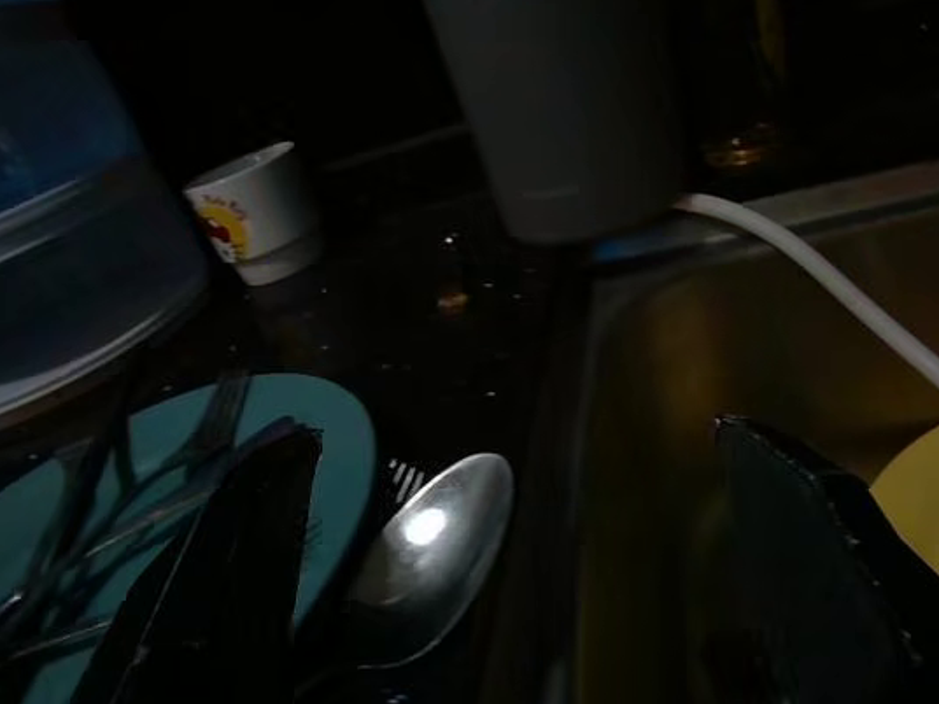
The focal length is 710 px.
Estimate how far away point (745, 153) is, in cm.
40.3
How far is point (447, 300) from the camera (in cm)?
38.4
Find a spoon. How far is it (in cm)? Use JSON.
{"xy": [428, 549], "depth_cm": 18.8}
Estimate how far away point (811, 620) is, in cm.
8.1
